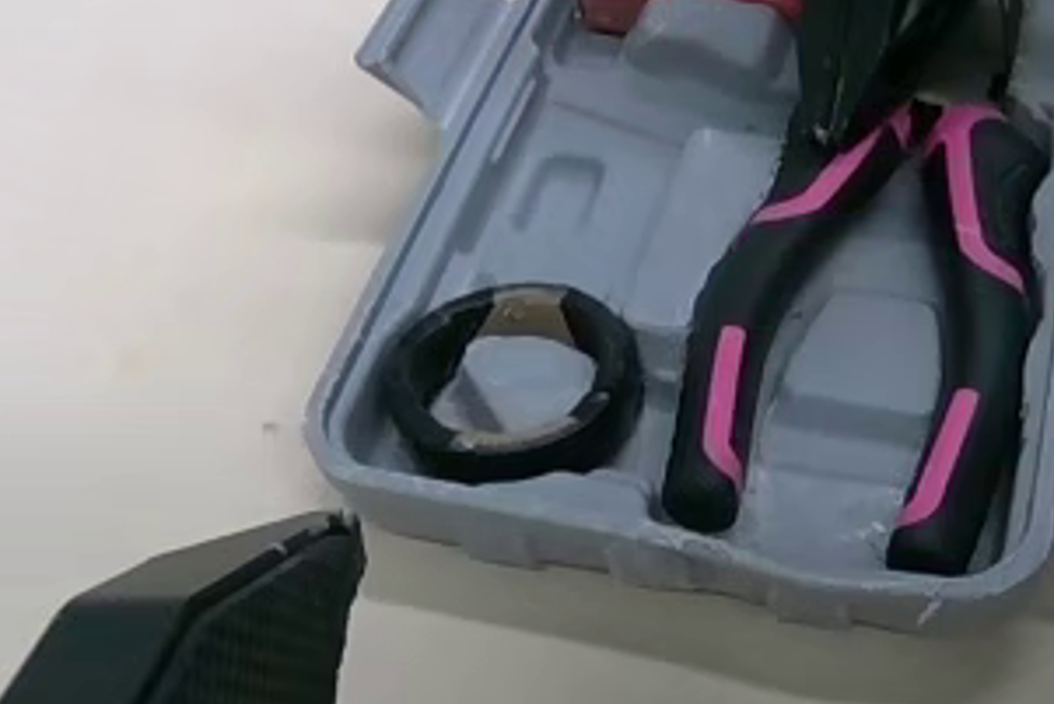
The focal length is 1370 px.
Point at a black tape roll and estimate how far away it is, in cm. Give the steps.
Pixel: (435, 373)
Opposite edges: (380, 402), (643, 364)
Apparent size = sqrt((643 - 380)^2 + (402 - 364)^2) = 266 px
True size ≈ 4.4 cm
Depth = focal length * true size / apparent size = 1370 * 4.4 / 266 = 22.7 cm
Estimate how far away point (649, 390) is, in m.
0.24
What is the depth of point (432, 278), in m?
0.25
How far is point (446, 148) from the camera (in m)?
0.26
